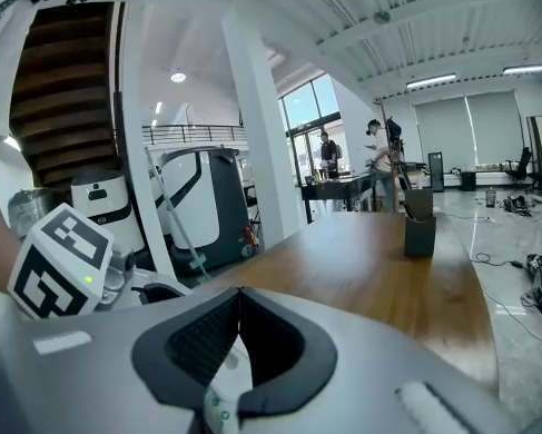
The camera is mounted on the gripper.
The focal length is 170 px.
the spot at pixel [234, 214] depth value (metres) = 1.419
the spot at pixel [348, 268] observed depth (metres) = 0.413
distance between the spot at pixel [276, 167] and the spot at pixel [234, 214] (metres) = 0.553
